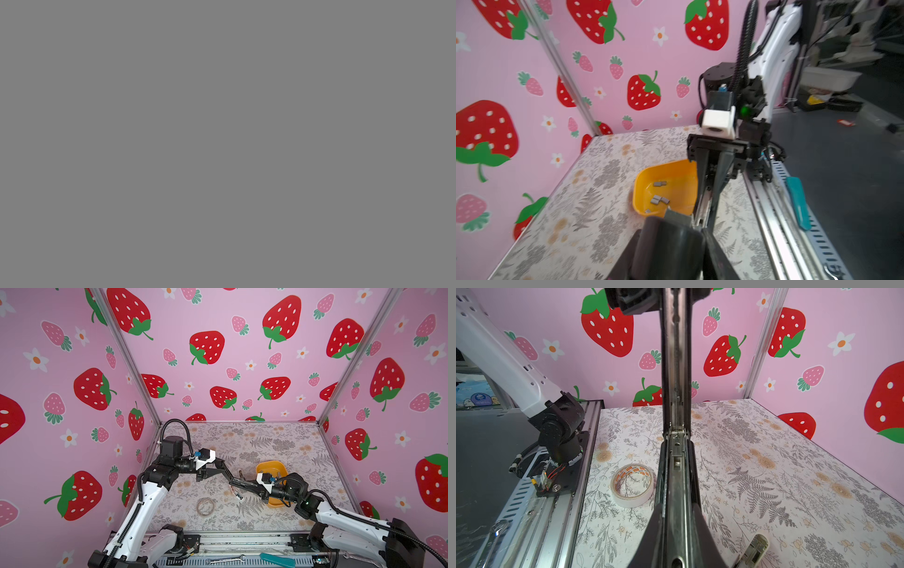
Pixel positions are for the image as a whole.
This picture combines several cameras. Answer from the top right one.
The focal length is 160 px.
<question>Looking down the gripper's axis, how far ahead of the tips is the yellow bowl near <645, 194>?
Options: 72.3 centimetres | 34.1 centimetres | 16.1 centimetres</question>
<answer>34.1 centimetres</answer>
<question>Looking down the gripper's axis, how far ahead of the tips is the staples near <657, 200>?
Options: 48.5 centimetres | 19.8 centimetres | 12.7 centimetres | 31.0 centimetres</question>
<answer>31.0 centimetres</answer>
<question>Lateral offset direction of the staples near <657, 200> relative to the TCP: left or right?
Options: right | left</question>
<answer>left</answer>
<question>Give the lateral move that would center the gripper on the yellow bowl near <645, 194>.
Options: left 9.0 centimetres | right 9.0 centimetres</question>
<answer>left 9.0 centimetres</answer>
